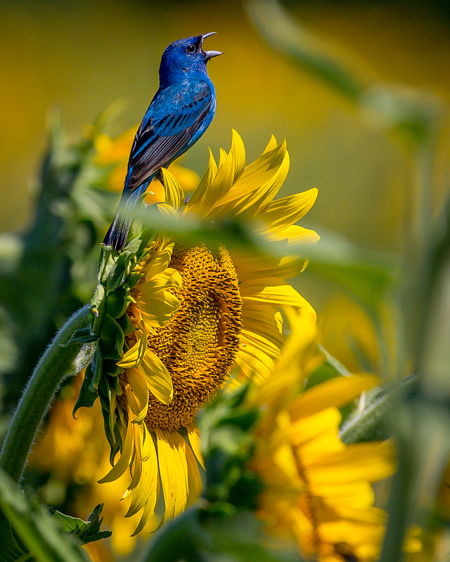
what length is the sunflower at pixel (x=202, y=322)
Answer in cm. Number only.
20.9
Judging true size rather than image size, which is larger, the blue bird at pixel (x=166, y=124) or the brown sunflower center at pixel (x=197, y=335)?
blue bird
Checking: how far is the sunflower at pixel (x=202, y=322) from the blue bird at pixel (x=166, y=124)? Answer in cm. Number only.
12.9
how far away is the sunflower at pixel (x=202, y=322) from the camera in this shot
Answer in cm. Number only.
51.4
